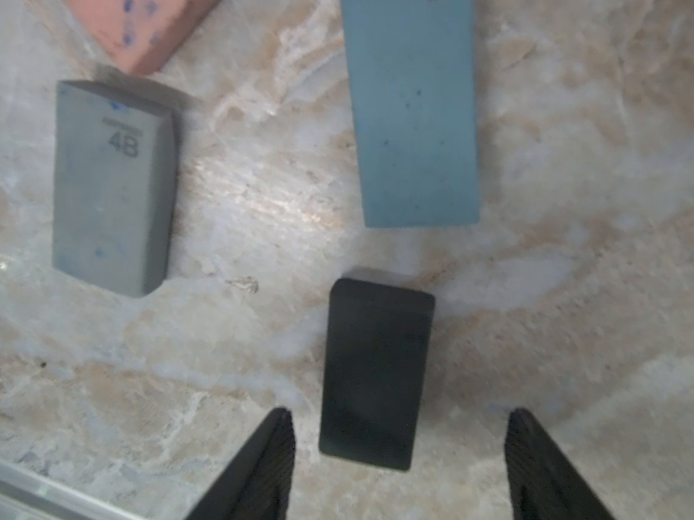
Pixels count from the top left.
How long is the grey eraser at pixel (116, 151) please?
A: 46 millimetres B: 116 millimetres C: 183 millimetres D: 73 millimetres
A
